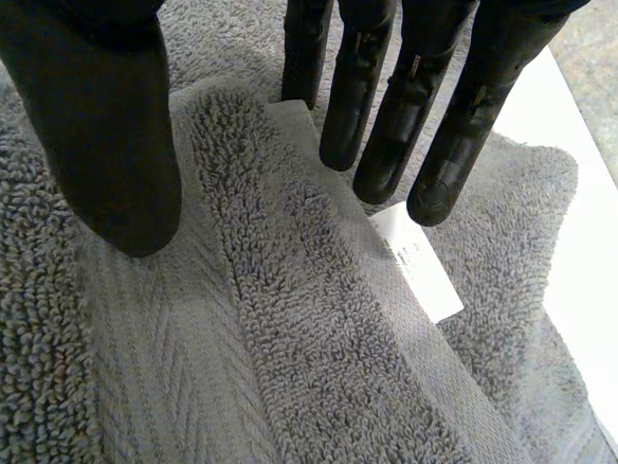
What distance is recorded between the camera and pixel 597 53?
22.13 inches

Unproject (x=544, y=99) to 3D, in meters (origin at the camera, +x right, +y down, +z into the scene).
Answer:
(0.269, -0.152, 0.478)

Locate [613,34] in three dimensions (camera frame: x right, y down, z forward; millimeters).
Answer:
(399, -259, 551)

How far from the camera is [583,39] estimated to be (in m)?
0.580

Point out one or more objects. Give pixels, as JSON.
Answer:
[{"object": "white table", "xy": [605, 296]}, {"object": "white label", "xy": [422, 265]}, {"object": "grey towel", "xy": [282, 381]}, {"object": "flat woven band", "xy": [164, 349]}]

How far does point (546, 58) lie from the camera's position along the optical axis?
0.575m

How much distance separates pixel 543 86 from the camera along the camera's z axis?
503 millimetres

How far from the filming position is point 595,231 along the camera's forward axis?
392 mm

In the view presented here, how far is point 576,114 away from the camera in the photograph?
0.544 m

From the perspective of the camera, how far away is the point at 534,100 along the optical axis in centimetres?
45.1

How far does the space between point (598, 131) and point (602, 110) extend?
0.029 meters

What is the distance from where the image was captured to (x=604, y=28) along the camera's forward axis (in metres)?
0.561
